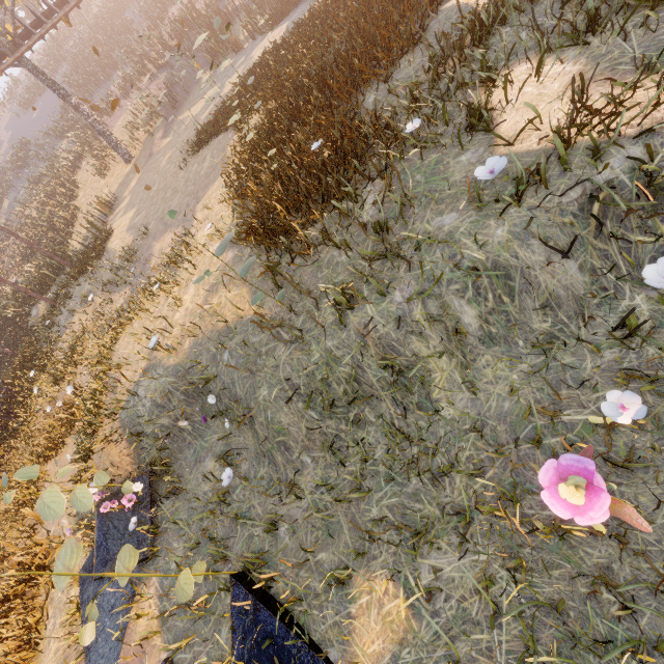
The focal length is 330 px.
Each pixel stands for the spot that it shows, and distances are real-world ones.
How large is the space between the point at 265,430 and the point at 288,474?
0.66 meters

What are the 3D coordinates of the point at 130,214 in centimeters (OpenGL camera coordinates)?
(-921, 538, -1516)

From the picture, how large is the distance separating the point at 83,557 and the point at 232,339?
5334 millimetres

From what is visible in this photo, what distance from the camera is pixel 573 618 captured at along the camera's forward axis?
2277 mm

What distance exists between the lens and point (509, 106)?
3.56 m

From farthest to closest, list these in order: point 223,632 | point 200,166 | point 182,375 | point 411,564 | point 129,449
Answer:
point 200,166 > point 129,449 > point 182,375 > point 223,632 > point 411,564

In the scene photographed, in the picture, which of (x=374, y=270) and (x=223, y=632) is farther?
(x=223, y=632)

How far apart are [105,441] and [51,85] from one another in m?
23.8

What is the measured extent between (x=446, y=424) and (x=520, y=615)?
1.51 m

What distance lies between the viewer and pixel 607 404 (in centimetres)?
240

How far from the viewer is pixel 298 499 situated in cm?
400

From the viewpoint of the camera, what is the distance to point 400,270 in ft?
10.9

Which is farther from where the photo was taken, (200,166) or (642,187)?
(200,166)

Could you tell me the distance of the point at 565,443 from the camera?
251 cm

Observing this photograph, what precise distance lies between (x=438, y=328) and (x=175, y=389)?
4296mm

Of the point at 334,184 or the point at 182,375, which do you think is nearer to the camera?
the point at 334,184

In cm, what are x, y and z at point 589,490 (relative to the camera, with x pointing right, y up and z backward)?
(155, -95, -200)

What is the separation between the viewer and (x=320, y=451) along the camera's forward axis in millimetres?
3945

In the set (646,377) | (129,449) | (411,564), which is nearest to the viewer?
(646,377)

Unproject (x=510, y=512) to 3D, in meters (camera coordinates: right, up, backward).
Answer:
(1.48, -1.49, -2.75)

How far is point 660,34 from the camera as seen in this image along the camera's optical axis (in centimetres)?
288

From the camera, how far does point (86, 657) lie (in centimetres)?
443

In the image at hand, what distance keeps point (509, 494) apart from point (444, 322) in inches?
59.1
